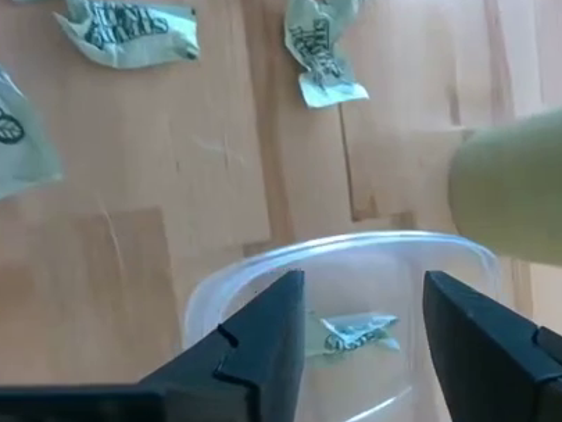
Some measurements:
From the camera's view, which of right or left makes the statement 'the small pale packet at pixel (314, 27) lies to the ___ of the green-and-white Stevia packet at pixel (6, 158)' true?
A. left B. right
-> B
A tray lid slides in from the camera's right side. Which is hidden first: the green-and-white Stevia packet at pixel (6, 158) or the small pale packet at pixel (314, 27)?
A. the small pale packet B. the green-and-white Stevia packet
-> A
